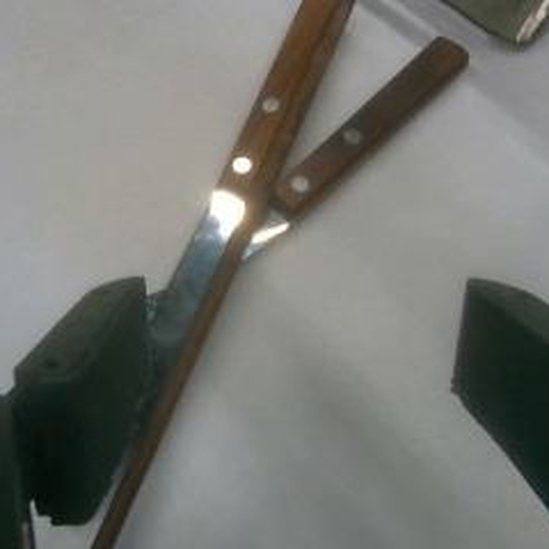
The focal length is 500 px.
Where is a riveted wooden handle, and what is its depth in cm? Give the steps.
Pixel: (438, 62)
Endpoints: (355, 114), (381, 142)
Size in pixels = √((381 - 355)² + (142 - 114)²) = 38 px
Physical size ≈ 1.4 cm
Distance = focal length × physical size / size in pixels = 500 × 1.4 / 38 = 18.4 cm
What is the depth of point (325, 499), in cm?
14.0
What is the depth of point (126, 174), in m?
0.181
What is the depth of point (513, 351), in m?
0.082
